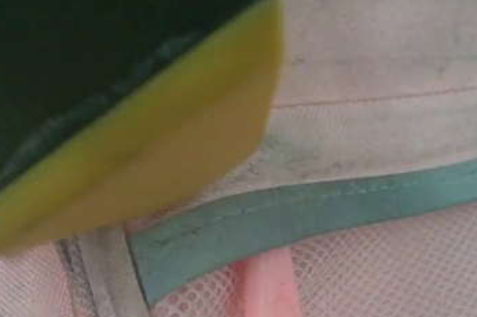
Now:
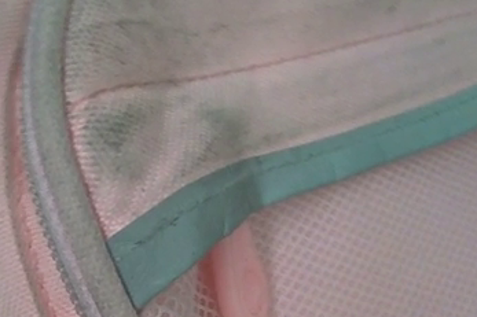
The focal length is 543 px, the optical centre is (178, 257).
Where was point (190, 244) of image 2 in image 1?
moved
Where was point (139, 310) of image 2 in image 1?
moved
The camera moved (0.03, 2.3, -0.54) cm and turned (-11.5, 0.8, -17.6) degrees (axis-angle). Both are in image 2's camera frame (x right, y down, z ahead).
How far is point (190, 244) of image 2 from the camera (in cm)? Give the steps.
Same point in image 1: it moved, so can't triangulate
Estimated depth ~ 8.3 cm
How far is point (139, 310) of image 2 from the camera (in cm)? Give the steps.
Same point in image 1: it moved, so can't triangulate
Estimated depth ~ 7.5 cm
